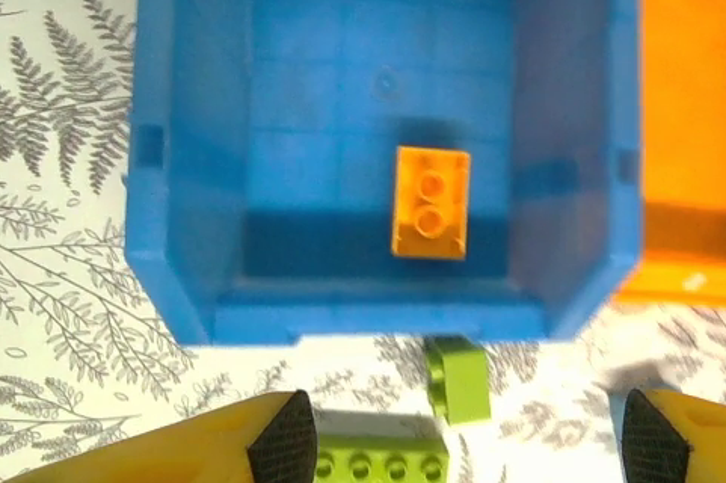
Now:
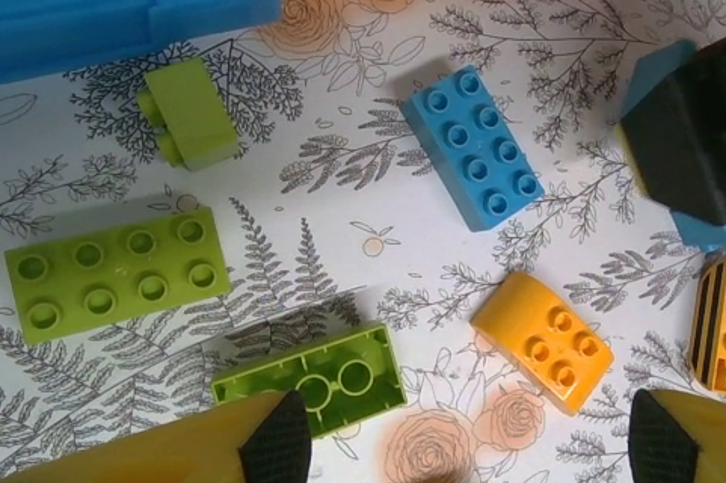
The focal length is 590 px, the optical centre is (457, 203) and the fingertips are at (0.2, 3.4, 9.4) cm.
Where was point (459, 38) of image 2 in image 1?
[676, 347]
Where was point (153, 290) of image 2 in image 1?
out of view
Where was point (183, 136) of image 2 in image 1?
[455, 407]
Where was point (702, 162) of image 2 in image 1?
out of view
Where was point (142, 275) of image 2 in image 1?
out of view
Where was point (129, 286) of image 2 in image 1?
out of view
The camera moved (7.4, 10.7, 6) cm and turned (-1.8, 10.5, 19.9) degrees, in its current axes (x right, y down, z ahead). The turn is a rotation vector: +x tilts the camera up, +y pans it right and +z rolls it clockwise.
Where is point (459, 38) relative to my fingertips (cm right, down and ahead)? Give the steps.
Same point in image 1: (676, 347)
Lens distortion: small
Without the rotation = (676, 347) rotated by (1.8, -10.5, -19.9) degrees = (591, 261)
Parallax in y = 261 - 38 = 223 px
Pixels from centre = 261 - 203 = 58 px
Depth = (focal length * move down - pixels from centre * move ahead) / parallax = (590 * 10.7 - 58 * 6) / 223 = (6313 - 348) / 223 = 5965 / 223 = 26.7 cm
Right of the camera = (x - centre x) * depth / focal length = (459 - 457) * 26.7 / 590 = 0.1 cm
Down from the camera = (y - centre y) * depth / focal length = (38 - 203) * 26.7 / 590 = -7.5 cm
From the fingertips = (right, down, depth) - fingertips = (0.1, -7.5, 26.7) - (0.2, 3.4, 9.4) = (-0.1, -10.9, 17.3) cm
Between the fingers? no
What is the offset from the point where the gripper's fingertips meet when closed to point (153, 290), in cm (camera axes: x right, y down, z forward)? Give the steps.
Same point in image 1: out of view, so can't triangulate
Estimated depth: about 19.9 cm
Right of the camera: about -10.4 cm
Down from the camera: about 3.0 cm
From the fingertips = (right, down, depth) - fingertips = (-10.4, 3.0, 19.9) - (0.2, 3.4, 9.4) = (-10.6, -0.4, 10.5) cm
Between the fingers? no
